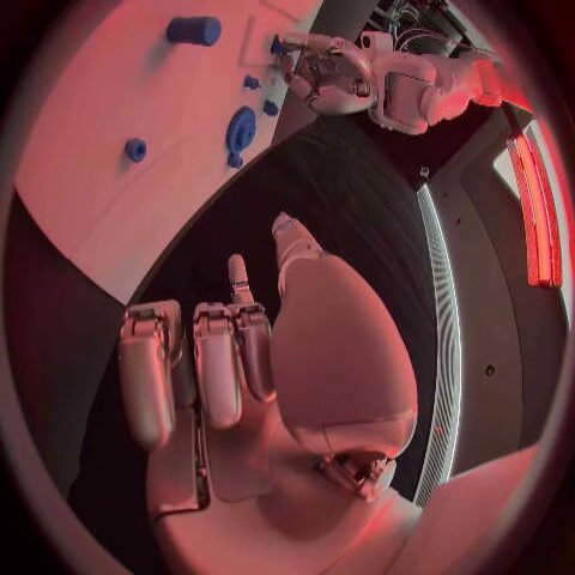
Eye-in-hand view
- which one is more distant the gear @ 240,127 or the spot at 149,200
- The gear @ 240,127.
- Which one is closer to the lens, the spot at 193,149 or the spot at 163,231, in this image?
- The spot at 193,149.
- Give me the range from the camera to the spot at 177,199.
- 16.5 centimetres.
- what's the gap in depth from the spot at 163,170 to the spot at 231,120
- 5.0 centimetres.
